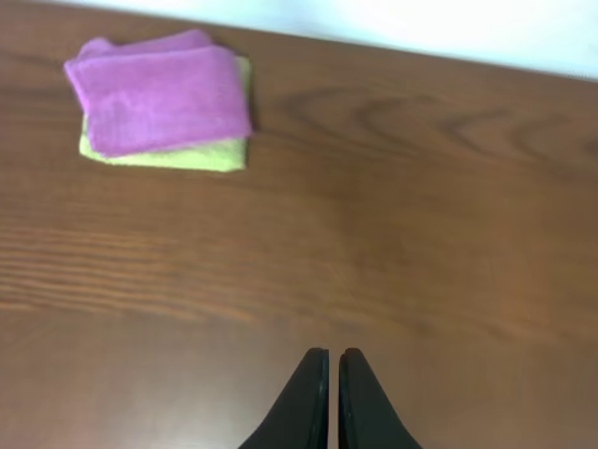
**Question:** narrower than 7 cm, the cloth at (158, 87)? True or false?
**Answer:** False

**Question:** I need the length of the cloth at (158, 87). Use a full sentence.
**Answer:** At full length, the cloth at (158, 87) measures close to 15.6 cm.

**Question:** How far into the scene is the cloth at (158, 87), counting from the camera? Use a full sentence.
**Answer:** The depth of the cloth at (158, 87) is 39.7 cm.

